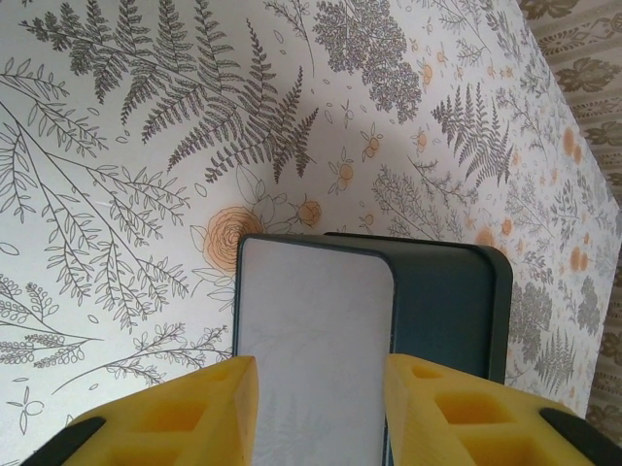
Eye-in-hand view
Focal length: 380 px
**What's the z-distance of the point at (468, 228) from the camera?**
15.2 inches

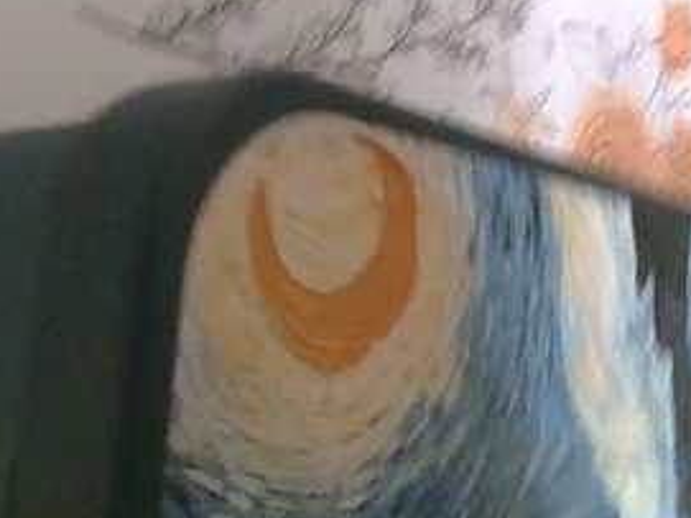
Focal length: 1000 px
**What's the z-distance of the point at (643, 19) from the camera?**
10.7 inches

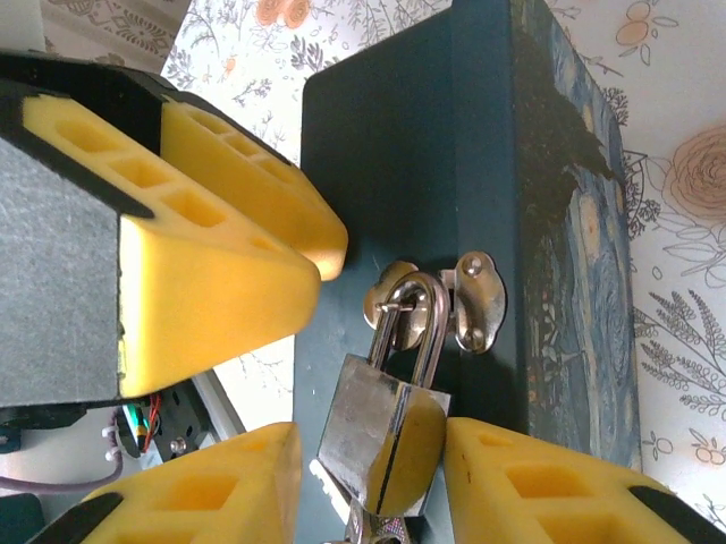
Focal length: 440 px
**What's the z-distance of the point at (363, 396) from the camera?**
3.9 inches

